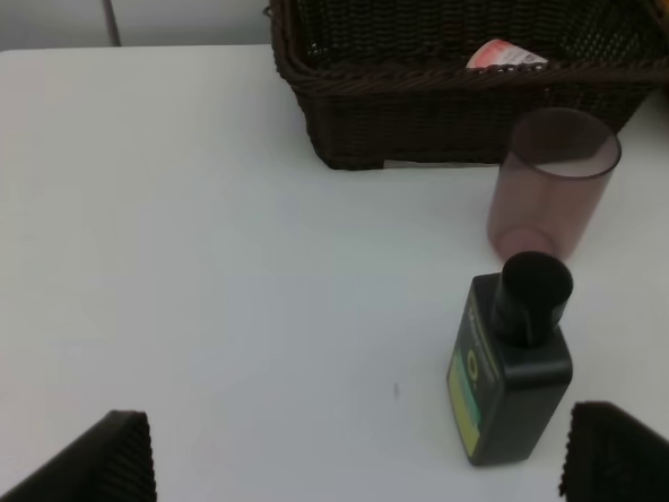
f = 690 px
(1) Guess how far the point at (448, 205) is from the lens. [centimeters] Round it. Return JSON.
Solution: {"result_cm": 53}
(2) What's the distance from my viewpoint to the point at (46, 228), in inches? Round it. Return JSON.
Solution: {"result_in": 20}
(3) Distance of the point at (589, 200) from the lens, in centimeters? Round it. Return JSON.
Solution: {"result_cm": 43}
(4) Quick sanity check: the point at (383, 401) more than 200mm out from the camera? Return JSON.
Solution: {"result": true}
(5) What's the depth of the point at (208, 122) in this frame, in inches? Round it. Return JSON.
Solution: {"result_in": 23}
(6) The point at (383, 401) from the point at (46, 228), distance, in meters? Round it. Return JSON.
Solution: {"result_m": 0.28}
